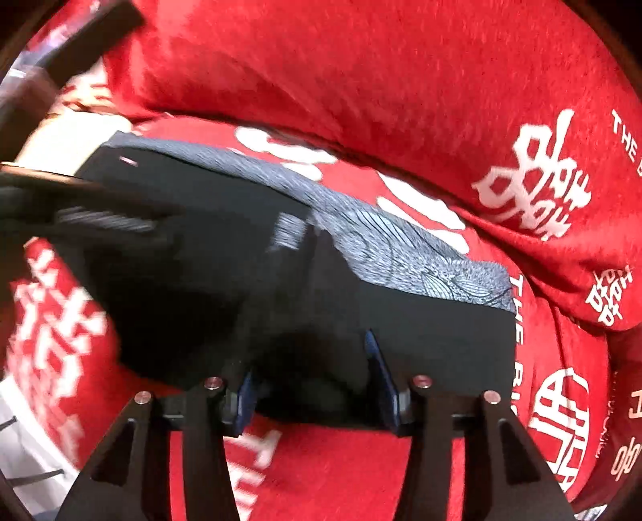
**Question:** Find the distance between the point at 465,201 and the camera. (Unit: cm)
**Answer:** 25 cm

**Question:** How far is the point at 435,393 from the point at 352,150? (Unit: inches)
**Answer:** 10 in

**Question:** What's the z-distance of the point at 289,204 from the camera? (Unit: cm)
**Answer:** 17 cm

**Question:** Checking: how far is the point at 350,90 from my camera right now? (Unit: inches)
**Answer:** 7 in

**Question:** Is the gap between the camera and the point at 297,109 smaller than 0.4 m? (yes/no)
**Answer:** yes

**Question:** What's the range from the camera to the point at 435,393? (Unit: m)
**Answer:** 0.07 m

